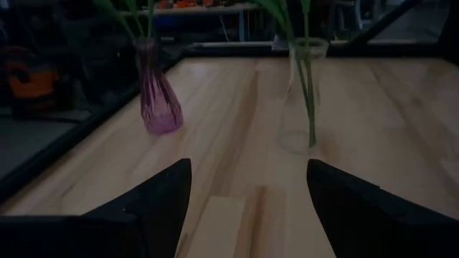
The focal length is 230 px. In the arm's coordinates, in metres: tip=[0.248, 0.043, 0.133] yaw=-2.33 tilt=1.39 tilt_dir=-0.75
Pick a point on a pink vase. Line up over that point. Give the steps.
Pink vase: at (159, 100)
Going straight down, the gripper lands: below the picture
Gap right in the picture ~ -0.132 m
Gap up in the picture ~ 0.269 m
Picture right, in the arm's axes = (cos(yaw), sin(yaw)) = (cos(-2.33), sin(-2.33)) = (-0.688, -0.725)
Picture up, in the arm's axes = (-sin(yaw), cos(yaw)) = (0.725, -0.688)
Move = gap right * picture right + gap up * picture up = -0.132 * (-0.688, -0.725) + 0.269 * (0.725, -0.688) = (0.286, -0.089) m
New position = tip + move = (0.248, 0.043) + (0.286, -0.089) = (0.534, -0.046) m
Length of the move = sqrt(0.286**2 + (-0.089)**2) = 0.300 m
Already lined up (within 0.02 m)? 0.300 >= 0.02, so no
